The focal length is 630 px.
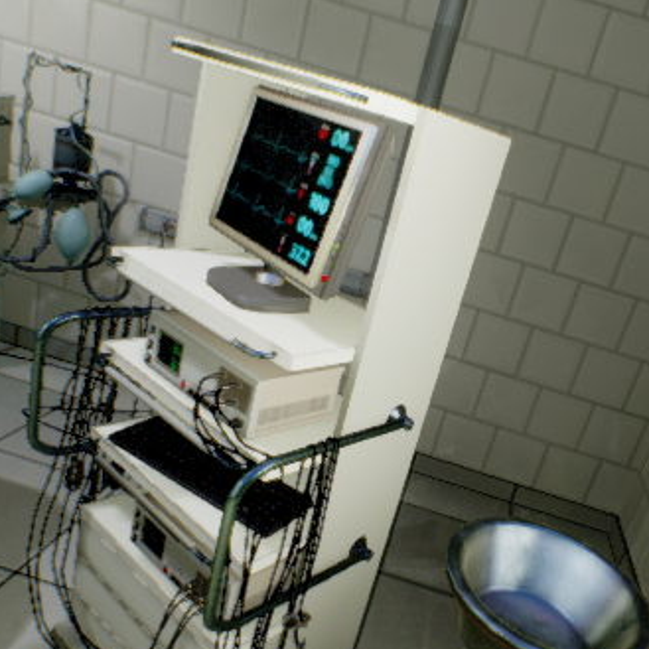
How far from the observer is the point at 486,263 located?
2.64 metres

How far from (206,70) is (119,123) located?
1707mm

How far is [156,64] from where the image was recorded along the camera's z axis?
2840 mm

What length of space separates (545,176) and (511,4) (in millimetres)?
645

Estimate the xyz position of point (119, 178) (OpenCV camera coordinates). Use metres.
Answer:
(-0.81, -0.59, 2.85)

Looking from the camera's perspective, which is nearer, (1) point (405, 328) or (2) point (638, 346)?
(1) point (405, 328)

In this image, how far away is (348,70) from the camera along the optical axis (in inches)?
103

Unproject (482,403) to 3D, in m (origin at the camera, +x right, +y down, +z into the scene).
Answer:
(0.73, 0.37, 2.80)

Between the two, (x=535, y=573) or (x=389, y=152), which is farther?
(x=535, y=573)

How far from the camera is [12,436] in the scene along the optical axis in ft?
8.61

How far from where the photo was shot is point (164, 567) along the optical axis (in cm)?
141

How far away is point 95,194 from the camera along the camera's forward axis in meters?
2.87

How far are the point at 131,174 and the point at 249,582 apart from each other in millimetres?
2176

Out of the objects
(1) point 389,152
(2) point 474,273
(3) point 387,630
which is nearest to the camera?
(1) point 389,152

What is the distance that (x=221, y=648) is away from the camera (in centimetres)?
125

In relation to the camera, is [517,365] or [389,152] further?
[517,365]

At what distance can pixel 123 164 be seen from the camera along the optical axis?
2.99 metres

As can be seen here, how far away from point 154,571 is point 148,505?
219mm

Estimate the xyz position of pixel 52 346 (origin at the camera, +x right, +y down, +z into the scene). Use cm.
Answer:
(-127, 12, 331)

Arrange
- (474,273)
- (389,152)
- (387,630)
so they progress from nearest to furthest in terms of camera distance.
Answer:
(389,152) → (387,630) → (474,273)

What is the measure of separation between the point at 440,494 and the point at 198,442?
1.90m

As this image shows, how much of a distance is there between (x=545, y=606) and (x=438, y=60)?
204cm

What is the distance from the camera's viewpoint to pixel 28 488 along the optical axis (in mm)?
2348
